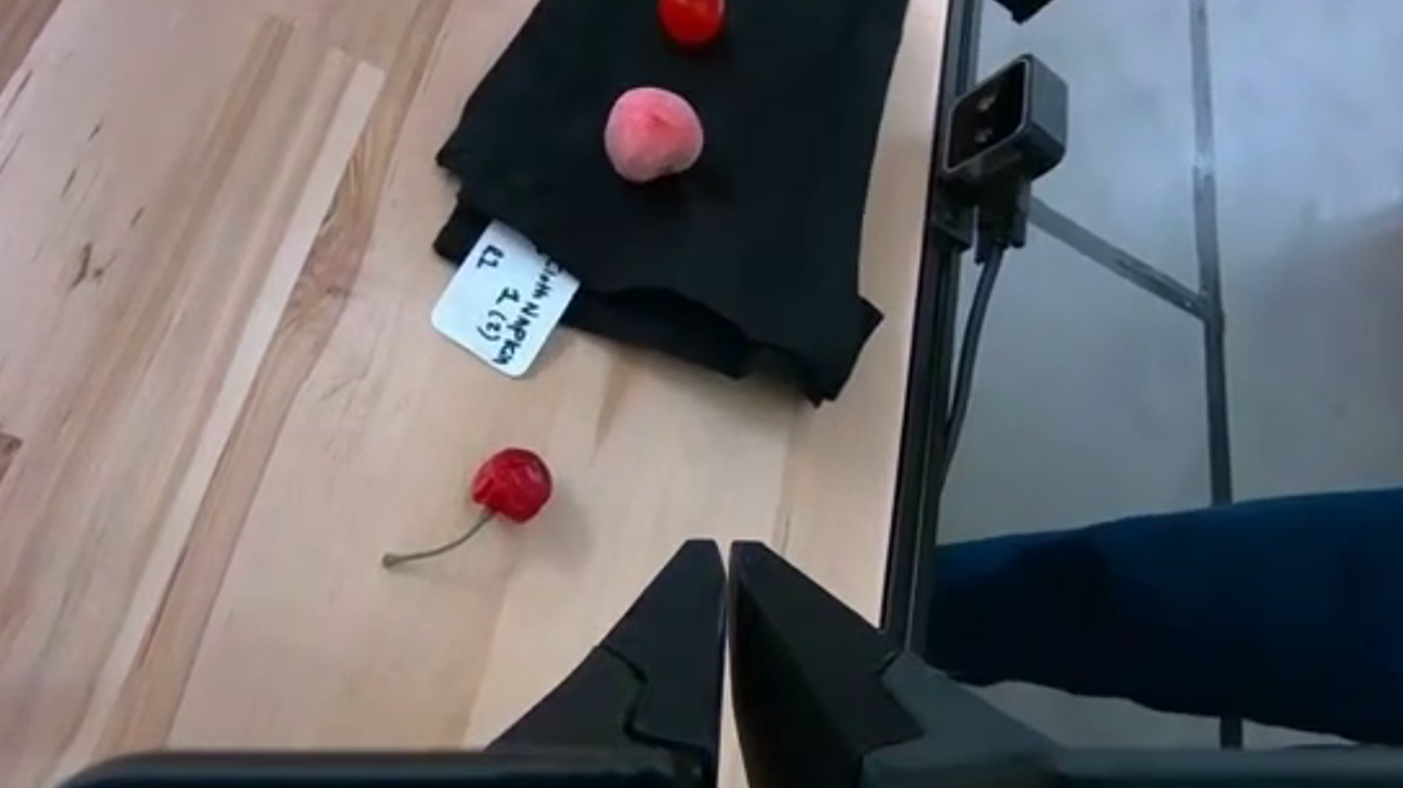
Operator: How much jaw opening does the white tag at (x=497, y=311) require, in cm? Round it.
Robot: 4cm
